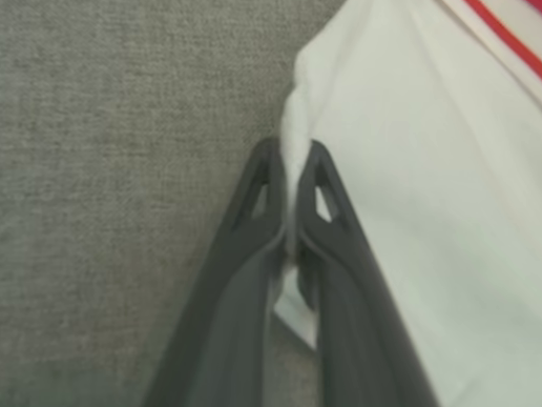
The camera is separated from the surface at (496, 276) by 12.7cm.
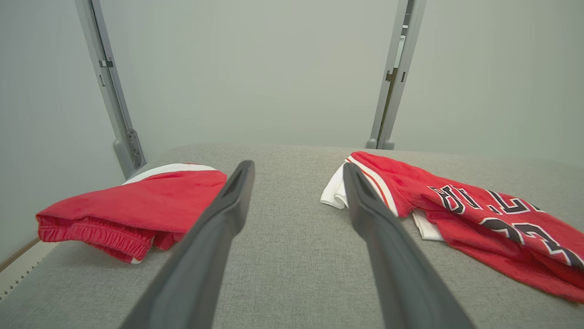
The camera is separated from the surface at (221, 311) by 20.9cm.
